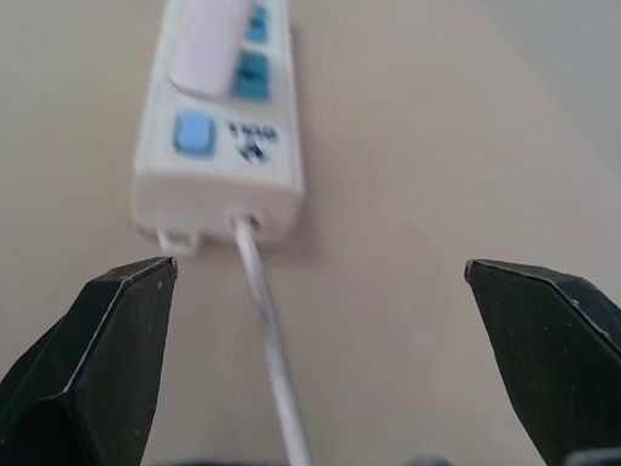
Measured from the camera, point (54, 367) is 2.3 in away.
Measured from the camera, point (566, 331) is 2.9 in away.
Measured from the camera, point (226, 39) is 6.5 in away.
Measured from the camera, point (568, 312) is 2.9 in away.
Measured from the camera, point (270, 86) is 8.0 in away.
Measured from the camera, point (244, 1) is 6.2 in away.
